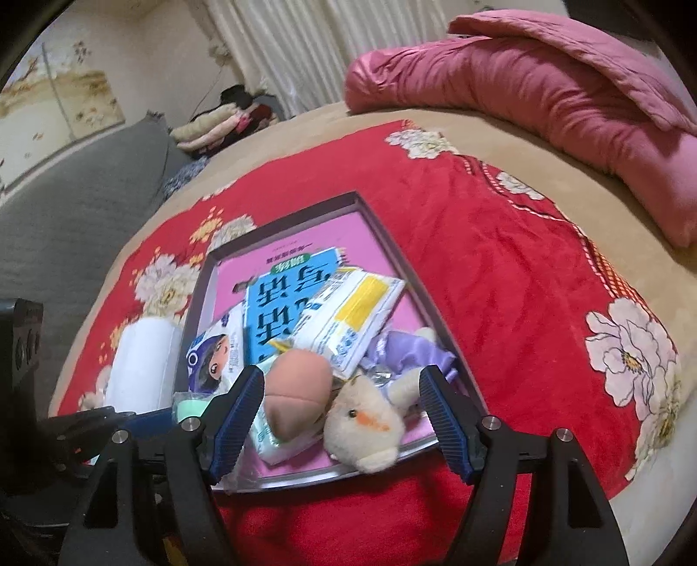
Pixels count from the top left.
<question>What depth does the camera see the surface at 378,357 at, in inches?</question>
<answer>6.6 inches</answer>
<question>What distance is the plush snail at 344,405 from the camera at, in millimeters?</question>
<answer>142 millimeters</answer>
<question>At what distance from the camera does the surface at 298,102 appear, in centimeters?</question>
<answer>215.1 centimeters</answer>
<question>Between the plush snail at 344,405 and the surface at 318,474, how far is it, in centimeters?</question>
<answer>4.7 centimeters</answer>
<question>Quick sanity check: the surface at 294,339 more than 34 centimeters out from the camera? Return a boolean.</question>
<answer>false</answer>
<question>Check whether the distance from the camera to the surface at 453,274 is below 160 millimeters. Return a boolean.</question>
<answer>false</answer>
